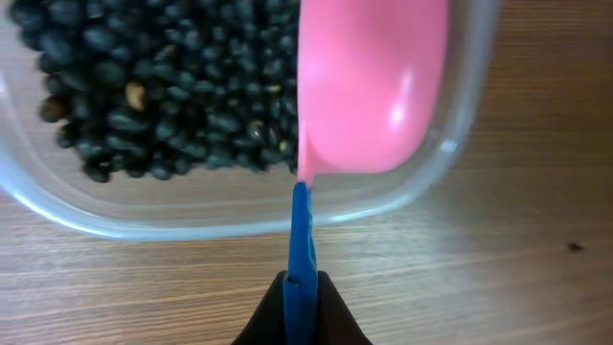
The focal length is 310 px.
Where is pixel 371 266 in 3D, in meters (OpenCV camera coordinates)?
(0.053, 0.074, 0.241)

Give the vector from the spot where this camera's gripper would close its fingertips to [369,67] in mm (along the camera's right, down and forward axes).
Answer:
(21, -67, 1)

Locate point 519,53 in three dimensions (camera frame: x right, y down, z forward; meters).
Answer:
(0.135, -0.074, 0.191)

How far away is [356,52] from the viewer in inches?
3.71

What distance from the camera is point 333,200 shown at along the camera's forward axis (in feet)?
0.677

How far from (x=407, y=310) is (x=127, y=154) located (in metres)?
0.254

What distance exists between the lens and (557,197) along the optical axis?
0.826 ft

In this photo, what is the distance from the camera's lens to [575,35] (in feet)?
0.638

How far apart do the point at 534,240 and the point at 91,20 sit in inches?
13.21

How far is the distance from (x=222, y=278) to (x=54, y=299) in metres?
0.105

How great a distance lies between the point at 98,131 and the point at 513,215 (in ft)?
0.937

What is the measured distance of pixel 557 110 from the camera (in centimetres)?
21.6

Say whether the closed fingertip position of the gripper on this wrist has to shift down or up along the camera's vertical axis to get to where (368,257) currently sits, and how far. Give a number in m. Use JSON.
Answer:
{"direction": "down", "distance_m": 0.030}

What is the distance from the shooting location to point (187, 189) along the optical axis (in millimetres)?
184

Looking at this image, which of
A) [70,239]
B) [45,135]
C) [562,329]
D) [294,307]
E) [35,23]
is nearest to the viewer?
[294,307]

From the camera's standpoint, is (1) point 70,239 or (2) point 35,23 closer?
(2) point 35,23

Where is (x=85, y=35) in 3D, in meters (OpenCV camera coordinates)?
(-0.070, -0.044, 0.099)

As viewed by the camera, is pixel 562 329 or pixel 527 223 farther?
pixel 562 329

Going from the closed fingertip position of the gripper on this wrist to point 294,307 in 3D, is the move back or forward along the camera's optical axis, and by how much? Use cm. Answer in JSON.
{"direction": "back", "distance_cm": 2.5}

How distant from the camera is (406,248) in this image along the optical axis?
241 mm

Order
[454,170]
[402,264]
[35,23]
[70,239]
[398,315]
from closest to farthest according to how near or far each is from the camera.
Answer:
1. [35,23]
2. [70,239]
3. [454,170]
4. [402,264]
5. [398,315]

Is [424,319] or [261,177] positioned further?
[424,319]

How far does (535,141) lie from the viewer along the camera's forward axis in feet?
0.732

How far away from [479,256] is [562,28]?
6.92 inches

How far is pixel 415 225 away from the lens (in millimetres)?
232

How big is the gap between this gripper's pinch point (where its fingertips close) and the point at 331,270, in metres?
0.146

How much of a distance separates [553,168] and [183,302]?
294 millimetres
